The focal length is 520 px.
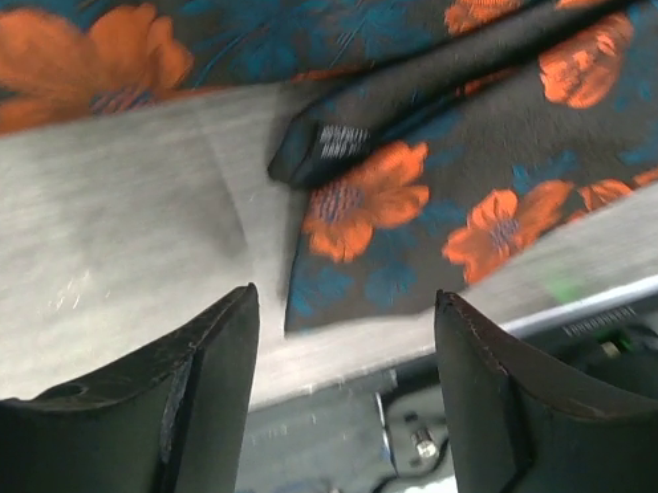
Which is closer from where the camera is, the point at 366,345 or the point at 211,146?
the point at 211,146

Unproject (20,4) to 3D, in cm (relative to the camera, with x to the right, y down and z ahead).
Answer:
(-5.8, -4.6, 10.0)

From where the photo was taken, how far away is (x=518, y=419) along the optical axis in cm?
7.4

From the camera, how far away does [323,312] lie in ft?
0.556

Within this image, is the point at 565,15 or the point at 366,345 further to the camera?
the point at 366,345

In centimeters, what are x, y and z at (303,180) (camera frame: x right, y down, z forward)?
(-0.7, -1.8, 14.0)

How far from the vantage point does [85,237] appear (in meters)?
0.141

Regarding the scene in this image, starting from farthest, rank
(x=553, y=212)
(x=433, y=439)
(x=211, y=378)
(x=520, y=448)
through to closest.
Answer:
(x=433, y=439) > (x=553, y=212) > (x=211, y=378) > (x=520, y=448)

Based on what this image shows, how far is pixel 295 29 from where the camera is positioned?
4.60 inches

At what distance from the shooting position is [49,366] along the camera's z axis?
0.543 feet

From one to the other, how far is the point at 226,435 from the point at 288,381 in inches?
3.46

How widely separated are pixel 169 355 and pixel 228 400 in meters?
0.023

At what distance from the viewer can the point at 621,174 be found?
0.523 ft

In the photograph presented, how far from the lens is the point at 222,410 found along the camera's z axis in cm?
10.6

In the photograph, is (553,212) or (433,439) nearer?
(553,212)

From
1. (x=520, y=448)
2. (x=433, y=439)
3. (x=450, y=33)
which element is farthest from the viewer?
(x=433, y=439)

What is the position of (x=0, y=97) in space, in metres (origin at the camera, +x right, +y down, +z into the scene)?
(-0.068, -0.031, 0.109)

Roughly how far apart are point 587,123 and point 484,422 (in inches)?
3.75

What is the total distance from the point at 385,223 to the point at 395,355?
0.073 m

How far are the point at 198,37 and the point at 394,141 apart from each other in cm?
5.4

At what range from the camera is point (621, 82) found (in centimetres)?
13.8

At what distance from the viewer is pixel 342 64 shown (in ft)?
0.408

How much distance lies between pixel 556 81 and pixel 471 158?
30 millimetres
